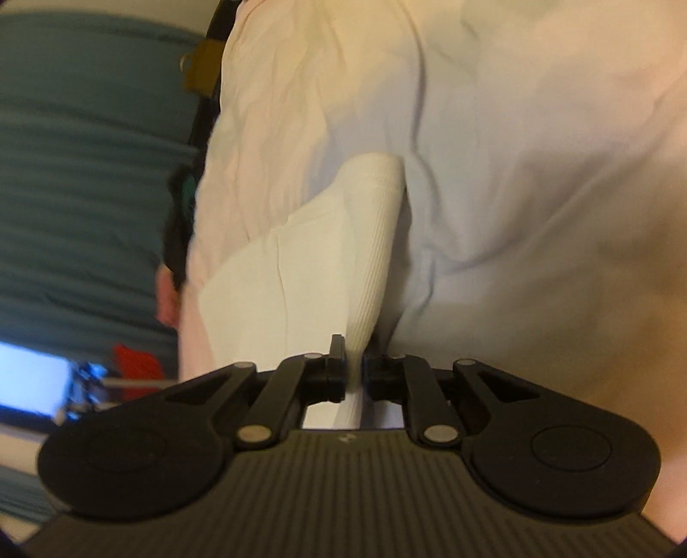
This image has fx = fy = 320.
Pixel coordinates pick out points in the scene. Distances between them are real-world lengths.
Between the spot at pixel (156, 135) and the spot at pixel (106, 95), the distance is 14.3 inches.
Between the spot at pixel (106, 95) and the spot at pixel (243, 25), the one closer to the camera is the spot at pixel (243, 25).
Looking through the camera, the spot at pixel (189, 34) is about 45.4 inches away.
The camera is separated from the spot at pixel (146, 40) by 40.7 inches.
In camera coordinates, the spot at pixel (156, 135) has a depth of 47.6 inches.
